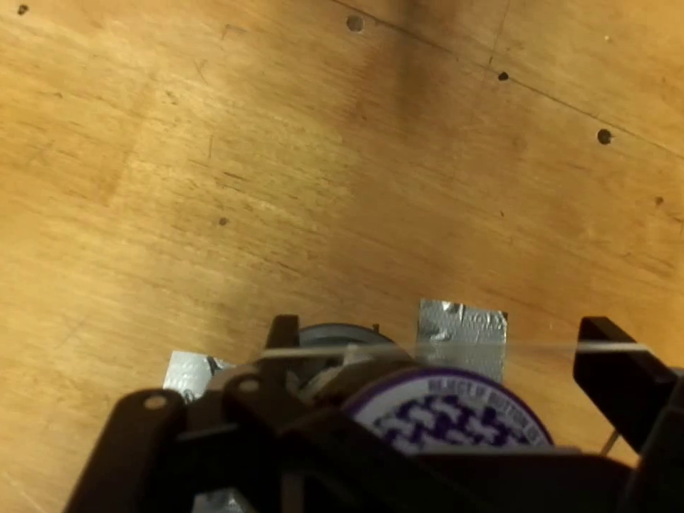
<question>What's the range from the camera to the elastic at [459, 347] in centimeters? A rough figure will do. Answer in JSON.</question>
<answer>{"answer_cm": 27}</answer>
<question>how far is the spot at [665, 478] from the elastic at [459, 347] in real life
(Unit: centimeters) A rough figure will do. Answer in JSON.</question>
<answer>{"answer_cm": 19}</answer>
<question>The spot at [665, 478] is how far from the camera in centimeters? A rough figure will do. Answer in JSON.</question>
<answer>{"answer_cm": 8}</answer>
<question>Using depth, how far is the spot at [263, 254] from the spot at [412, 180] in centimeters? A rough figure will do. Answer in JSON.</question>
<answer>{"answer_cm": 9}</answer>
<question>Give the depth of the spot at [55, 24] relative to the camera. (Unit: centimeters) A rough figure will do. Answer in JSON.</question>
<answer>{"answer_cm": 26}</answer>
